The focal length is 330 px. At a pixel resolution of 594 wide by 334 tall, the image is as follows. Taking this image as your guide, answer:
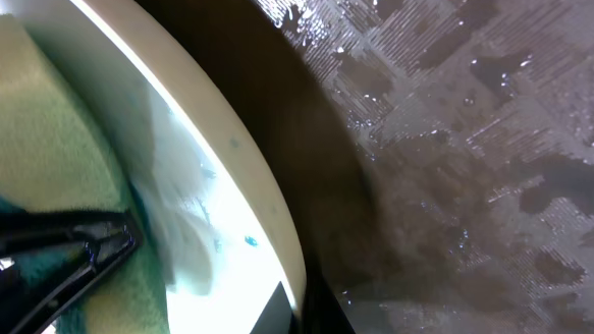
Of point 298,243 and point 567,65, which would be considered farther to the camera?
point 298,243

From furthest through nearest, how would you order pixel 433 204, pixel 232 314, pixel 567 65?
1. pixel 232 314
2. pixel 433 204
3. pixel 567 65

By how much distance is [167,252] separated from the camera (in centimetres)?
11.3

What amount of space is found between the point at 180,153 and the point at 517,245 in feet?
0.264

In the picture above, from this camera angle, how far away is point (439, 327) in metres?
0.083

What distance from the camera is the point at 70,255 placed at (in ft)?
0.307

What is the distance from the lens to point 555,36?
0.145 ft

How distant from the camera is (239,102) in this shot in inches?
2.95

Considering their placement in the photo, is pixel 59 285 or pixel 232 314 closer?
pixel 59 285

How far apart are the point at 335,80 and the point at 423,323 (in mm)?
67

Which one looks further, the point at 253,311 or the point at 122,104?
the point at 253,311

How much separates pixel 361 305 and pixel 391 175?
4.5 centimetres

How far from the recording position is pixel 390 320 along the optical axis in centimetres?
9.0

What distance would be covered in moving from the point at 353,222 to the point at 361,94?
0.032 meters

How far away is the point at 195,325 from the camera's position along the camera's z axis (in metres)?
0.129

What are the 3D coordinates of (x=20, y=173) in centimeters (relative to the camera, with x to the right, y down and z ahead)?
(-6.8, 0.2, 8.2)

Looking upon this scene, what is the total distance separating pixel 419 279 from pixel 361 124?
0.041 m

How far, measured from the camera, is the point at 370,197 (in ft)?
0.237

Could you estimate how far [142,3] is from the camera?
0.072m

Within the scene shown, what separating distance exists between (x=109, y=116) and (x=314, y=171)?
0.060 meters

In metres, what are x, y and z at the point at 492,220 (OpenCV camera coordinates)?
(0.037, 0.010, 0.062)

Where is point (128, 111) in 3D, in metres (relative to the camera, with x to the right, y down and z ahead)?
(-0.045, -0.015, 0.089)

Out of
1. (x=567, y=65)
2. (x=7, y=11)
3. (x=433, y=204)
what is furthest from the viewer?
(x=7, y=11)
